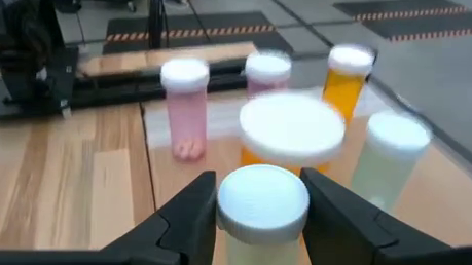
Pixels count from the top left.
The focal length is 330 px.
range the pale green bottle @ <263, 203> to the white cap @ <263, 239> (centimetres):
1.0
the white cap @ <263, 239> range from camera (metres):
0.087
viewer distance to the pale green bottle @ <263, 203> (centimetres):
9.2
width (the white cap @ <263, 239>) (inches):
1.0
